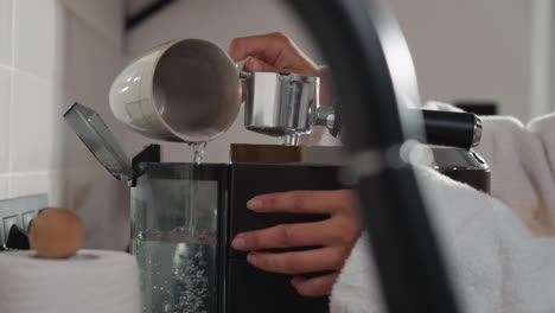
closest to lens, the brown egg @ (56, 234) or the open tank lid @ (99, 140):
the brown egg
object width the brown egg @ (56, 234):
1.7 inches
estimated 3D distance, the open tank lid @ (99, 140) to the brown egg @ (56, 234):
12.5 inches
